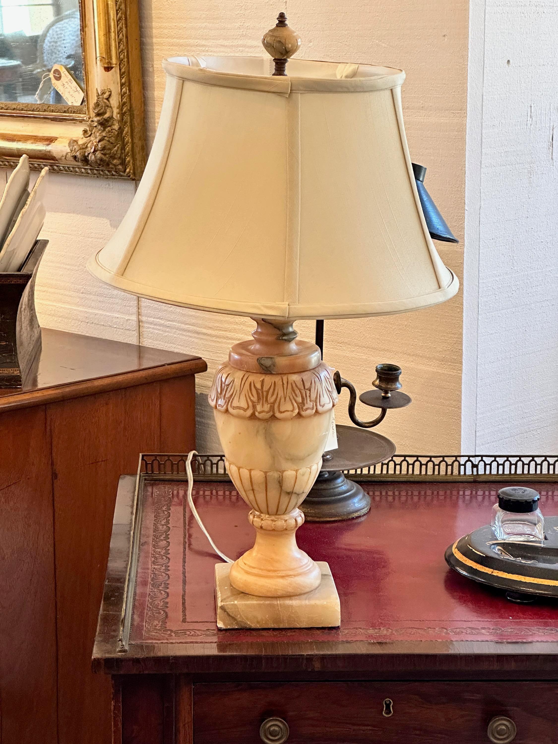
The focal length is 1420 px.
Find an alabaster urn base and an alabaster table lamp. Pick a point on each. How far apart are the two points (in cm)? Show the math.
Alabaster urn base: pixel (274, 449), depth ≈ 162.1 cm
Alabaster table lamp: pixel (276, 262), depth ≈ 145.8 cm
Difference in the image plane ≈ 20.1 cm
Depth difference = 162.1 - 145.8 = 16.3 cm
Distance = √(difference in the image plane² + depth difference²) = √(20.1² + 16.3²) = 25.9 cm
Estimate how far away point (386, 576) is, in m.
1.782
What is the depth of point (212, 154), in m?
1.493
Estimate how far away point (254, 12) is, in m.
2.392
